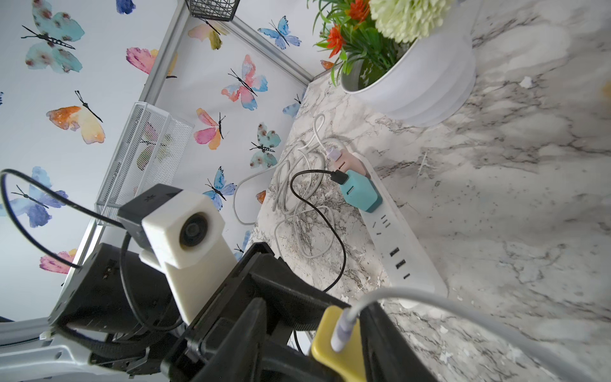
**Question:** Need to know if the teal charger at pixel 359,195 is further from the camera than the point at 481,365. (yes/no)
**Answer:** yes

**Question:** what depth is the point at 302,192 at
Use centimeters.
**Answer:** about 50.8 cm

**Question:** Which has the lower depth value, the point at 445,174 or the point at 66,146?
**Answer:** the point at 445,174

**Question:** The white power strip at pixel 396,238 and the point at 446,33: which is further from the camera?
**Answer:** the white power strip at pixel 396,238

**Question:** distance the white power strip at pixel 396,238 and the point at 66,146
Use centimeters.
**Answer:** about 78.8 cm

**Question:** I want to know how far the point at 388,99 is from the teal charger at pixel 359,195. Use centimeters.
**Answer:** about 10.4 cm

